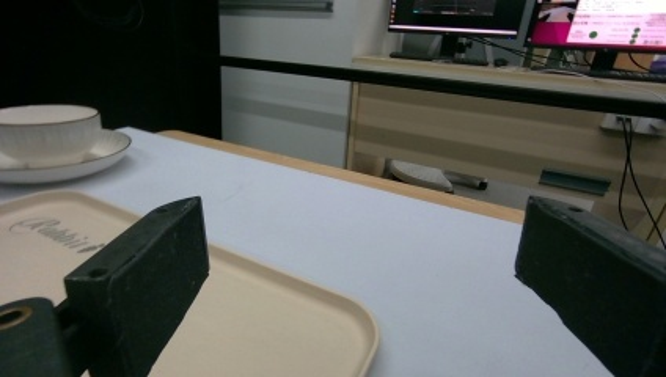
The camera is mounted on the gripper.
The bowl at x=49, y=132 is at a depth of 0.4 meters.
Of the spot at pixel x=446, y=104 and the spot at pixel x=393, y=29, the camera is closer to the spot at pixel x=446, y=104.
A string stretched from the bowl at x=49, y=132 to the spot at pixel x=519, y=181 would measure 1.4 meters.
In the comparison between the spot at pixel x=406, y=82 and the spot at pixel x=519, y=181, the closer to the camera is the spot at pixel x=406, y=82.
